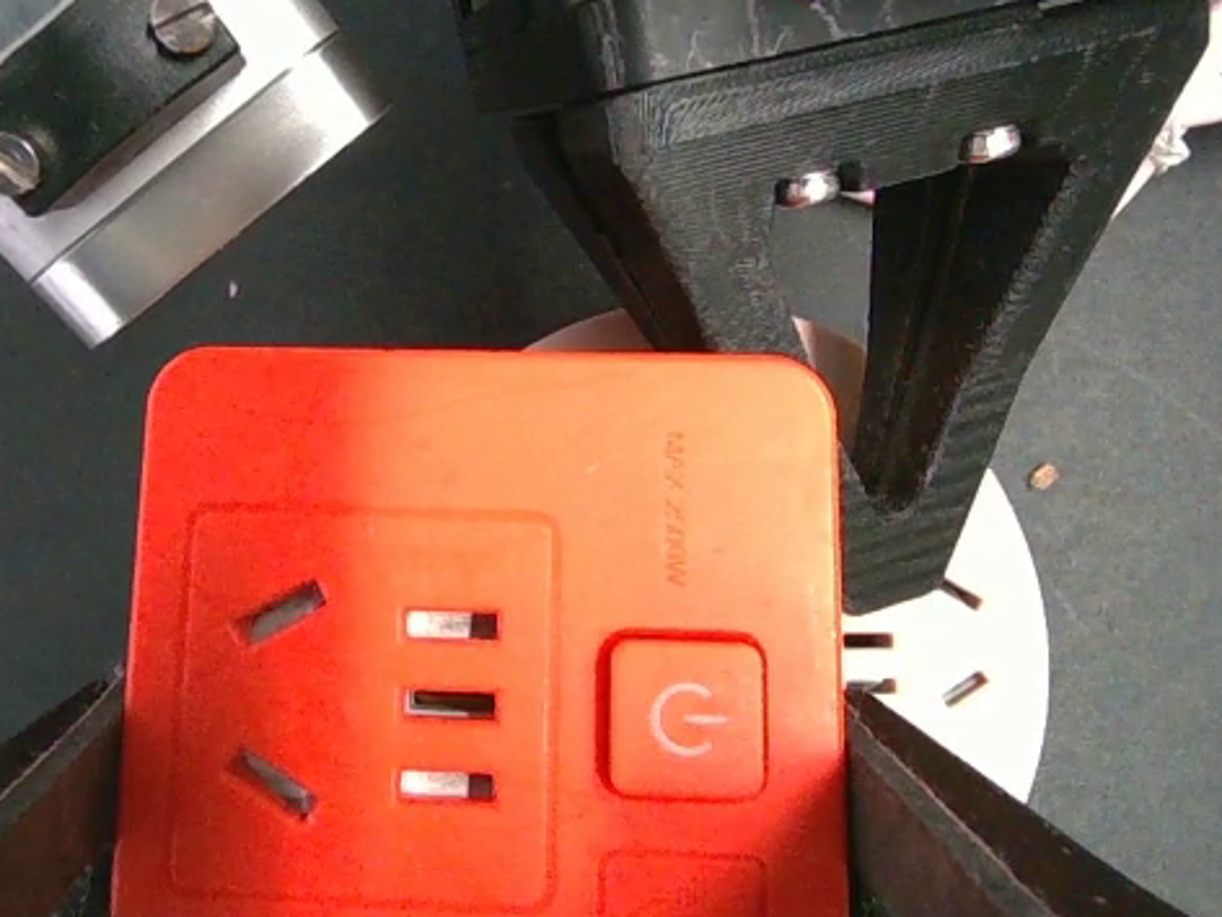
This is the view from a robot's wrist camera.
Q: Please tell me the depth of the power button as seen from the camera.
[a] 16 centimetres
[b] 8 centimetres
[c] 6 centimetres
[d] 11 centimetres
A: b
